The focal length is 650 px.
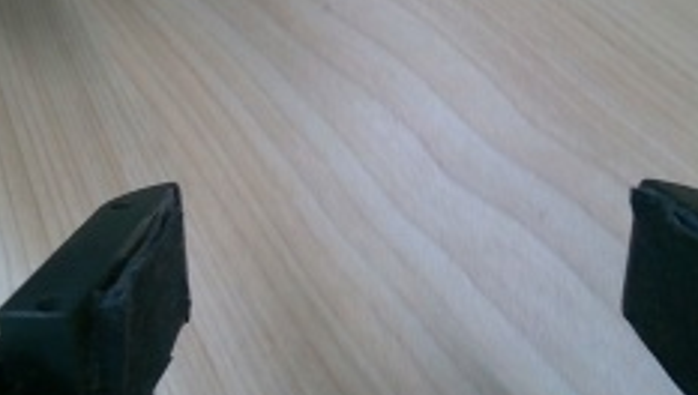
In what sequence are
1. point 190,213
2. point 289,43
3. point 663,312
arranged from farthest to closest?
point 289,43
point 190,213
point 663,312

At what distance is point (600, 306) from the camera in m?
0.14

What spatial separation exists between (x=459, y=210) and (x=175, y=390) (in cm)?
7.5

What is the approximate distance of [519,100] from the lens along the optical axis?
171 millimetres

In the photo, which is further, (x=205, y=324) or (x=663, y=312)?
(x=205, y=324)

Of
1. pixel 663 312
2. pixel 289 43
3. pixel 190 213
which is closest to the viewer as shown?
pixel 663 312

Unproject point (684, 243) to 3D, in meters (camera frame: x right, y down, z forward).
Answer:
(0.042, 0.006, 0.082)

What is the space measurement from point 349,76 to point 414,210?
0.153 feet

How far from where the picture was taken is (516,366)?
134mm

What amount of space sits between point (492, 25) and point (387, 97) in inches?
1.59

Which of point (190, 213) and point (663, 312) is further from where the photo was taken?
point (190, 213)

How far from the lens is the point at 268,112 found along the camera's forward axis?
17.4cm

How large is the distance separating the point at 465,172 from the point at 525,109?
2.6cm

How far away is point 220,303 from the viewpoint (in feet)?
0.48

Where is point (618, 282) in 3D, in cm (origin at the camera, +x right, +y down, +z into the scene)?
(5.9, 1.9, 14.2)

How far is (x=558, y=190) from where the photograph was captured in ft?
0.51

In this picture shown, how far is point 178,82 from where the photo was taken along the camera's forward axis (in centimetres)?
18.2

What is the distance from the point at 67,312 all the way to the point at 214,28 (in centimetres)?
14.5

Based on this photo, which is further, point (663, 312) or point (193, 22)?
point (193, 22)

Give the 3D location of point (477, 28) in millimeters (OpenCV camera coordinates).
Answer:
(37, -49, 186)

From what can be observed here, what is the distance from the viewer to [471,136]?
0.17m

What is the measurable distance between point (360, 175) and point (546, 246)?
4.7 cm

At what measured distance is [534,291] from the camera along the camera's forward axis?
0.467ft
